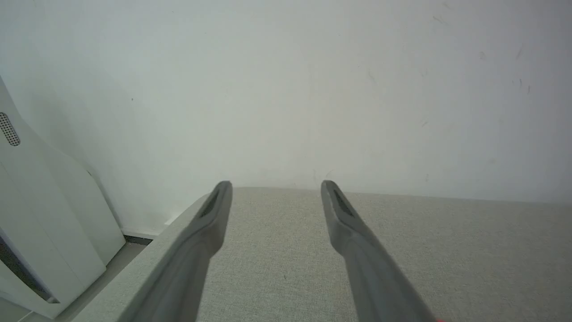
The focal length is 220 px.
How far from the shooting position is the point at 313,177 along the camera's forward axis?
611 mm

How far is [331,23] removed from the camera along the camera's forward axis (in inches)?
17.04

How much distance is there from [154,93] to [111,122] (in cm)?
22.6

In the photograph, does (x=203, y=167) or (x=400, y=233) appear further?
(x=203, y=167)

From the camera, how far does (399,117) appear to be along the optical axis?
484 mm

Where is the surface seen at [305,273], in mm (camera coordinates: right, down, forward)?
(27, 146, 269)

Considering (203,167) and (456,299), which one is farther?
(203,167)

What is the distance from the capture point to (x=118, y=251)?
0.915 m

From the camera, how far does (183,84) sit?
57.8cm

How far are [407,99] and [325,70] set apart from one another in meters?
0.185

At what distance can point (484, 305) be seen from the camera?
20.7 centimetres

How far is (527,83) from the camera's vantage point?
39.4 cm

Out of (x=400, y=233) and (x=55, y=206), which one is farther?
(x=55, y=206)

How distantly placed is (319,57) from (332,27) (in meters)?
0.061

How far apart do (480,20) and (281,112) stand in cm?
42.1

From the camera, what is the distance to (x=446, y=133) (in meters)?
0.472

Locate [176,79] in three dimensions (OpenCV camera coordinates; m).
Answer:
(-0.284, -0.198, 0.577)

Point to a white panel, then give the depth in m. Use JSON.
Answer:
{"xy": [45, 215], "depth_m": 0.649}
